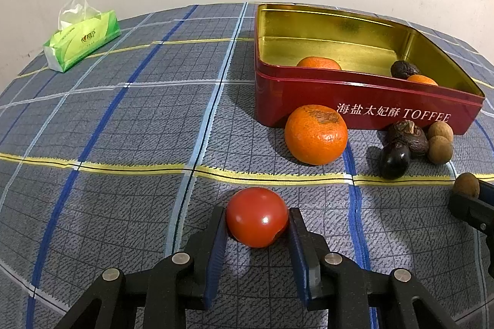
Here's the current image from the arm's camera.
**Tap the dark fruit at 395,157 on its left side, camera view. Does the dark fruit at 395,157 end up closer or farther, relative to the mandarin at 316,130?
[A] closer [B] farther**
[B]

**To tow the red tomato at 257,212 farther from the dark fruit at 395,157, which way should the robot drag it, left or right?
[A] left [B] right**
[A]

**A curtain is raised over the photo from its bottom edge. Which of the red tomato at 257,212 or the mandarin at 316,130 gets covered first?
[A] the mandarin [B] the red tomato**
[B]

